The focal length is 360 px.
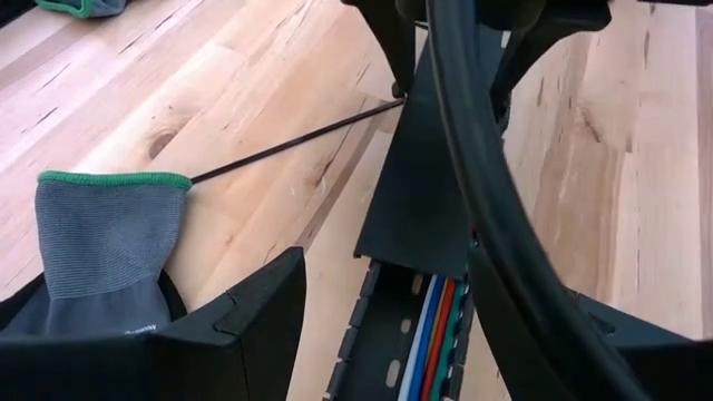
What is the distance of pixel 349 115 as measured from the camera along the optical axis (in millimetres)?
276

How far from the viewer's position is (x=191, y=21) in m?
0.33

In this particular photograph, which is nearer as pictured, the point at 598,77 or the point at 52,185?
the point at 52,185

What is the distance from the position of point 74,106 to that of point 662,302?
1.391 ft

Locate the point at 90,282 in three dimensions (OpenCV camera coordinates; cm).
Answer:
(-14.4, 4.2, 19.1)

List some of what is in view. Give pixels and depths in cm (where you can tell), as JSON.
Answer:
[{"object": "cables", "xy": [433, 324]}, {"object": "grey green-cuffed glove", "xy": [101, 238], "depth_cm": 19.9}]

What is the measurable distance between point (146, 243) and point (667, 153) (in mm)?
358

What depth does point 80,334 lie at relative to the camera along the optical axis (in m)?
0.18

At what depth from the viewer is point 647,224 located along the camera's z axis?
9.15 inches

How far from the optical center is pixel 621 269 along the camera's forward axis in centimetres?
21.7

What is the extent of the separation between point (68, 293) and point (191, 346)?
197 millimetres

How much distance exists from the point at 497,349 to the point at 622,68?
33.2cm

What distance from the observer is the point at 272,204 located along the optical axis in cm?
23.5

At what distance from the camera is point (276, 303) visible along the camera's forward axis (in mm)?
76

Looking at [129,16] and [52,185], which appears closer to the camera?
[52,185]

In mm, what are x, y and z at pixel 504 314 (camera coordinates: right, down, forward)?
(33, 25, 82)

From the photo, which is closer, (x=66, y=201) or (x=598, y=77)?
(x=66, y=201)

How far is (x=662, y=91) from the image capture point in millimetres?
296
